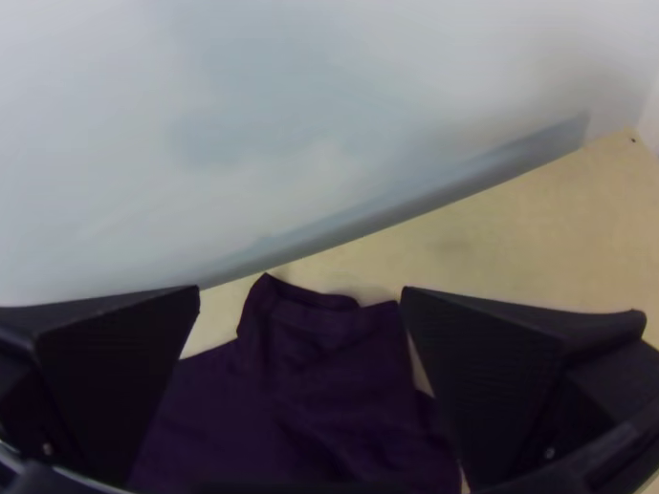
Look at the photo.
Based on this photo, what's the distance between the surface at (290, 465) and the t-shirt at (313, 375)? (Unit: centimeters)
Roughly 8cm in a straight line.
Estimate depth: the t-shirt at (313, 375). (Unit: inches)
Roughly 9in.
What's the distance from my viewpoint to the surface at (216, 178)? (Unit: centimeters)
I'd say 25cm.
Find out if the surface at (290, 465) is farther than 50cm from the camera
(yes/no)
No
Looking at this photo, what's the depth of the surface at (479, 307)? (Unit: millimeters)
About 72mm from the camera.
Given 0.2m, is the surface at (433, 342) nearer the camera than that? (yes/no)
Yes
